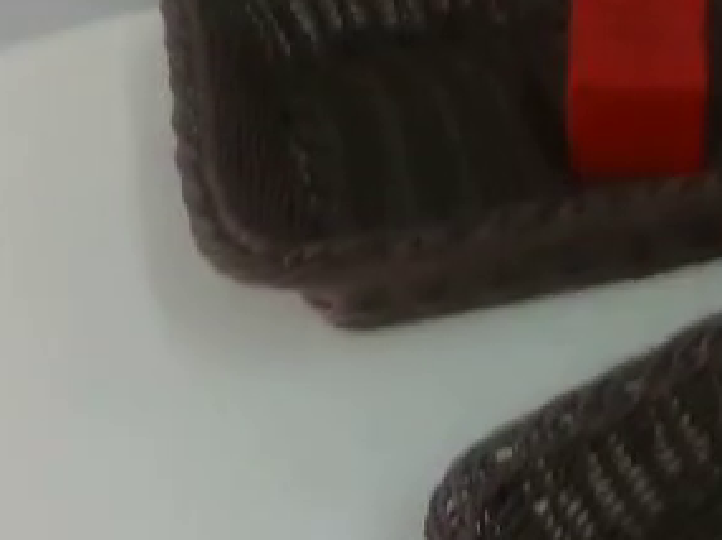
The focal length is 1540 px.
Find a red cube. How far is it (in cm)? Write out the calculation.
Position in the image: (639, 36)
Endpoints: (569, 80), (708, 80)
Span in pixels = 708 - 569 = 139 px
Physical span ≈ 4.8 cm
Distance from the camera = focal length * physical span / span in pixels = 1540 * 4.8 / 139 = 53.2 cm
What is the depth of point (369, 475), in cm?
53.2
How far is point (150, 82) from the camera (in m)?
0.655
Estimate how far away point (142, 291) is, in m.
0.587
